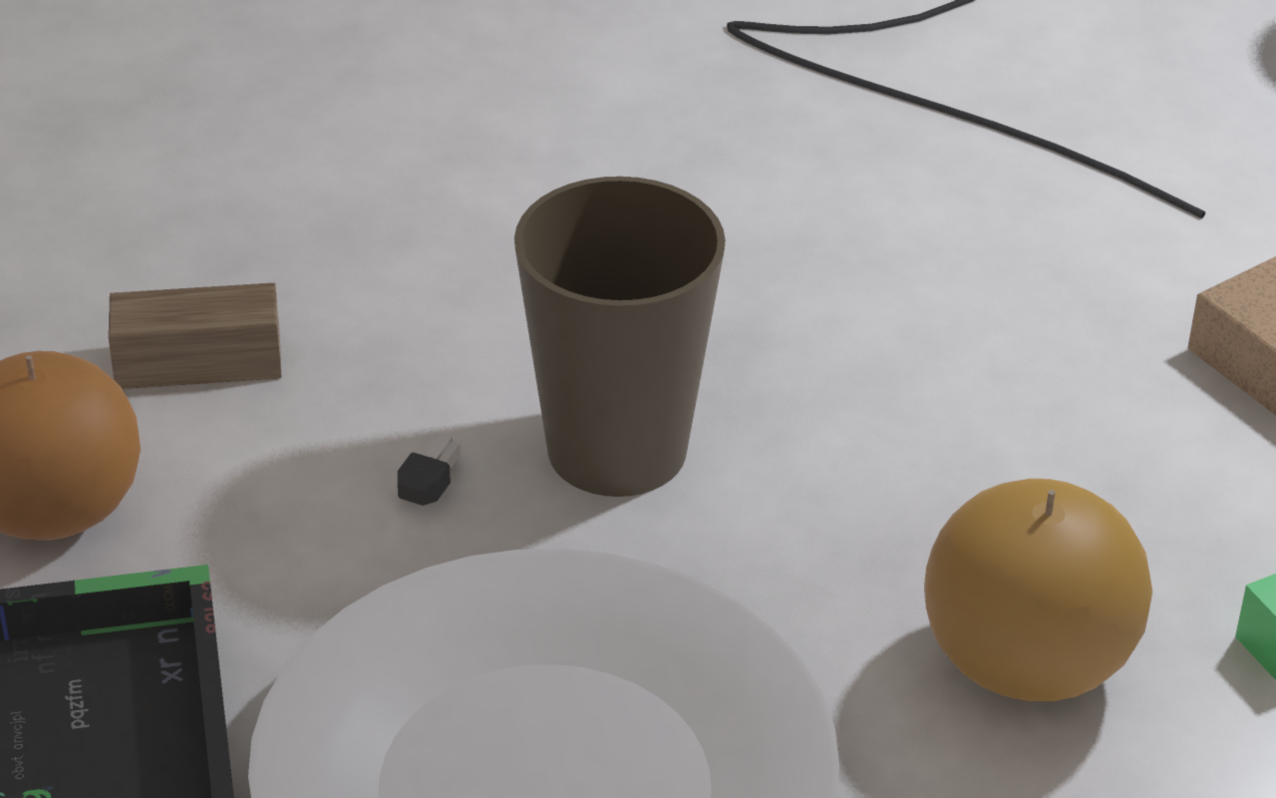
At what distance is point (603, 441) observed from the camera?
1130mm

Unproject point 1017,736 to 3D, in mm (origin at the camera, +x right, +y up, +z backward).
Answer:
(138, -123, -1059)

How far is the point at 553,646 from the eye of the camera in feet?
3.548

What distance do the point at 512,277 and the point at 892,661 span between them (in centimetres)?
27.3

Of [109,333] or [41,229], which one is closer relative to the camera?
[109,333]

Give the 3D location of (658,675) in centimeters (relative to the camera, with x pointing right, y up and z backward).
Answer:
(0.8, -10.2, -107.1)

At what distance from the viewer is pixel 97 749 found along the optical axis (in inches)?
41.11

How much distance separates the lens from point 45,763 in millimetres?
1039

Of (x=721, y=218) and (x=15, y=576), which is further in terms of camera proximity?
(x=721, y=218)

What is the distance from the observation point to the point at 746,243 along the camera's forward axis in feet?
4.197

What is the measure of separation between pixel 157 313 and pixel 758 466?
0.254 m

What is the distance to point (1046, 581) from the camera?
1.023 metres

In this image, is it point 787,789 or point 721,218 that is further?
point 721,218

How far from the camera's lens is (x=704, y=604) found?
108.2cm

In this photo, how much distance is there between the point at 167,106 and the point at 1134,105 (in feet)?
1.483

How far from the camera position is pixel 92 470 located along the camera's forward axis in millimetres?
1094

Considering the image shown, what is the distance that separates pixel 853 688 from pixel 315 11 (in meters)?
0.508

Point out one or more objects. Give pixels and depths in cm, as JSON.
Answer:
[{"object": "plug", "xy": [428, 471], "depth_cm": 114.6}, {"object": "cup", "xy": [618, 349], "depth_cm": 109.2}]
